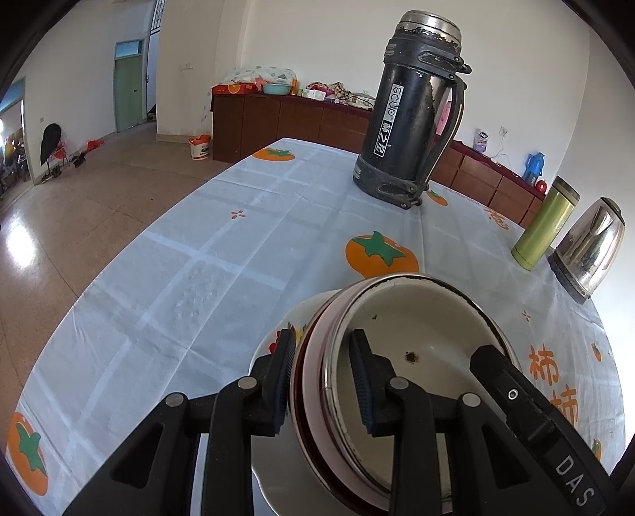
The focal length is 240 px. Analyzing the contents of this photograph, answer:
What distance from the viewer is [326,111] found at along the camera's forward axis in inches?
68.04

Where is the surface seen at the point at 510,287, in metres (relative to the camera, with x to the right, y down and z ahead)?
(0.288, 0.021, 0.286)

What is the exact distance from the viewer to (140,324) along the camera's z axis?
161mm

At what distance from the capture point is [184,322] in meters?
0.17

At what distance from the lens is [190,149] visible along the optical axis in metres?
2.32

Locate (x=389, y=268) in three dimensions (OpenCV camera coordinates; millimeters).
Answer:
(76, -5, 261)

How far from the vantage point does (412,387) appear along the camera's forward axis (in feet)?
0.24

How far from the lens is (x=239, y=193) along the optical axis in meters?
0.32

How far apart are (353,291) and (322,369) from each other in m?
0.04

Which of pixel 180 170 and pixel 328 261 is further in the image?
pixel 180 170

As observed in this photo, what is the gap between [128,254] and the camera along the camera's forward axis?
0.687 feet

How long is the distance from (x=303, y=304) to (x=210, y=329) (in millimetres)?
82

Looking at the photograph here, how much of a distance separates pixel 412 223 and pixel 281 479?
1.147 ft

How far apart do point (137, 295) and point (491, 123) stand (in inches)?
104.53

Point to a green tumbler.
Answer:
[544,226]

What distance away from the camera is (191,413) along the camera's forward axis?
0.209ft

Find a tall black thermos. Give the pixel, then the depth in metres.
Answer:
(408, 118), 0.281 metres

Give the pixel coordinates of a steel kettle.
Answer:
(587, 249)

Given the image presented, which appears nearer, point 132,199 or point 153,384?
point 153,384

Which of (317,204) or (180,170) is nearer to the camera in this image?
(317,204)
